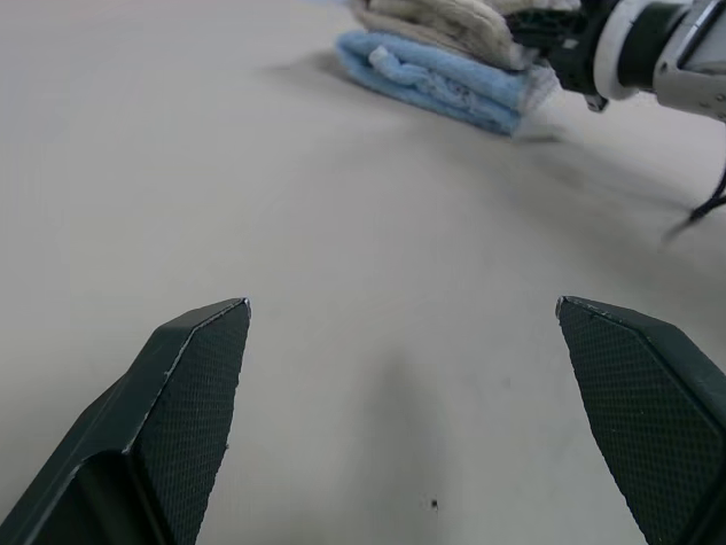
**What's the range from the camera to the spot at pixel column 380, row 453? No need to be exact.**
The distance between the lens and the spot at pixel column 380, row 453 is 12 centimeters.

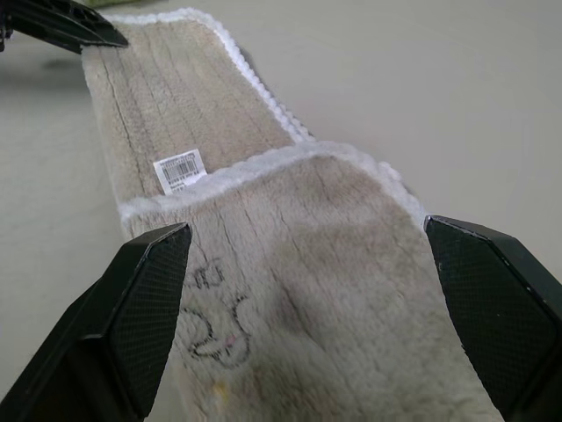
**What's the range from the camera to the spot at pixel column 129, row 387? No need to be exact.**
The distance between the lens and the spot at pixel column 129, row 387 is 6 centimeters.

